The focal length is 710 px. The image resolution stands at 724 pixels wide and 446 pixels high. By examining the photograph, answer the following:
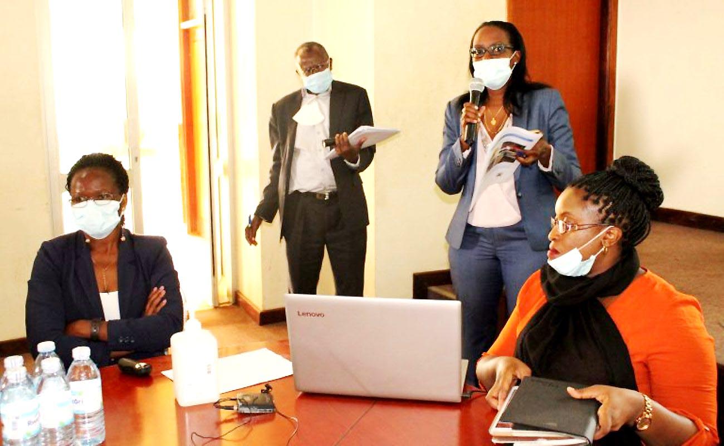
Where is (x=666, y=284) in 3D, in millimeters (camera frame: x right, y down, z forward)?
(660, 132, 1541)

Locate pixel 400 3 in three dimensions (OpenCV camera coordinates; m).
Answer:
(0.20, -1.11, 3.61)

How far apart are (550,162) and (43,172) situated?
2.87 metres

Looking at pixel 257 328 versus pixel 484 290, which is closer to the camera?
pixel 484 290

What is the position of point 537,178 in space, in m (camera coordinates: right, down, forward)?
(0.59, -0.15, 2.42)

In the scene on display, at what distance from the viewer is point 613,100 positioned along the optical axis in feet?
16.7

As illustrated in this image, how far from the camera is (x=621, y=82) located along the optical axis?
5.43 metres

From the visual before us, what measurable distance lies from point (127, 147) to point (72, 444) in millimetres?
3205

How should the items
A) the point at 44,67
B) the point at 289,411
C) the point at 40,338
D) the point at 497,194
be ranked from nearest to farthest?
the point at 289,411 → the point at 40,338 → the point at 497,194 → the point at 44,67

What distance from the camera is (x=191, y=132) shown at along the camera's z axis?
5.28m

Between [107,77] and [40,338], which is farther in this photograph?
[107,77]

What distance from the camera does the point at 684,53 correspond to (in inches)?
197

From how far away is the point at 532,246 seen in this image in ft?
7.73

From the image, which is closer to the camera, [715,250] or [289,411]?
[289,411]

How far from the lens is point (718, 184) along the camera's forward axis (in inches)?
193

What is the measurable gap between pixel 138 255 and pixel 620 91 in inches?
171

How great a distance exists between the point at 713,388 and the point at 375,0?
2649 millimetres

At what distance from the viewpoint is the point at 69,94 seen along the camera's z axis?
4.07 metres

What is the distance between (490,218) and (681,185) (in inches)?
131

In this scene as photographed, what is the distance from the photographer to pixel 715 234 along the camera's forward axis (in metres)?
4.83

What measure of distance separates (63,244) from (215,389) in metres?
0.90

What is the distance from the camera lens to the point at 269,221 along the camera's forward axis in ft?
10.6

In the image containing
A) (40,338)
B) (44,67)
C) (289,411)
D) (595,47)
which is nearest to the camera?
(289,411)
